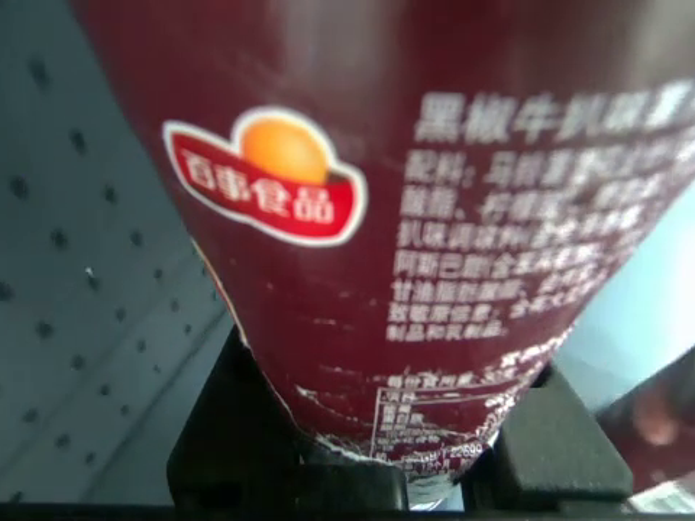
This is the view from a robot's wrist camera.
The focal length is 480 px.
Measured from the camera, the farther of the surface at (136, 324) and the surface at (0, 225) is the surface at (136, 324).
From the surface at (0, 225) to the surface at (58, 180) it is 0.023 meters.
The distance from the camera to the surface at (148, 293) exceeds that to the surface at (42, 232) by 0.058 meters.
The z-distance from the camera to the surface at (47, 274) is 0.160 meters.
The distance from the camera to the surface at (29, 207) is 0.146 meters.
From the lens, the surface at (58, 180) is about 0.153 meters away.
